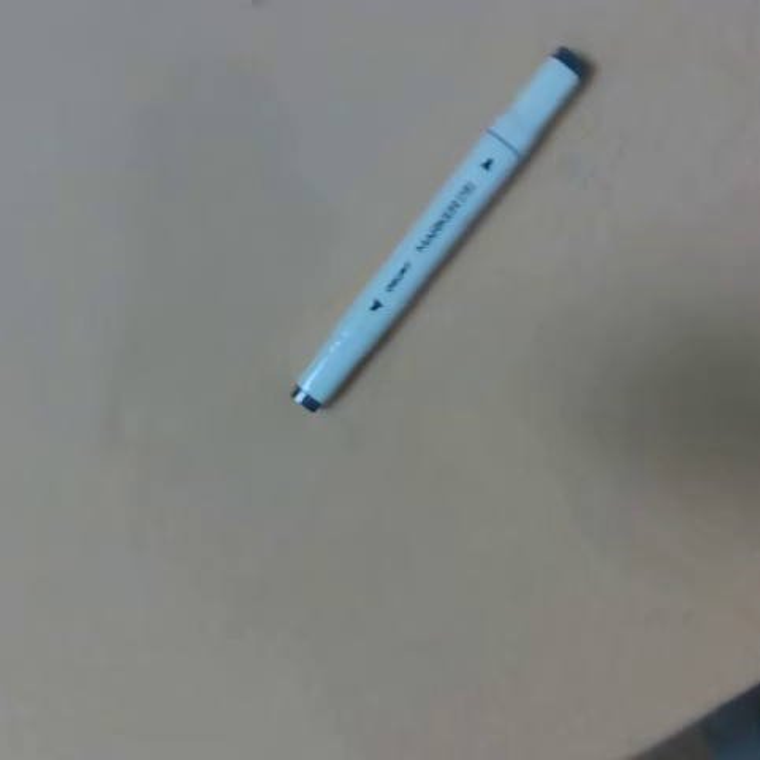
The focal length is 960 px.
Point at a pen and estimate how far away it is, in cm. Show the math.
Position in the image: (439, 230)
Edge pixels: (299, 403), (579, 54)
Size in the image = √((579 − 299)² + (403 − 54)²) = 447 px
Physical size ≈ 15.2 cm
Distance from the camera = focal length × physical size / size in the image = 960 × 15.2 / 447 = 32.6 cm
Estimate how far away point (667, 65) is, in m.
0.33
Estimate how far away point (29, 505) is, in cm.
37.0
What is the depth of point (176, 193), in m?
0.35
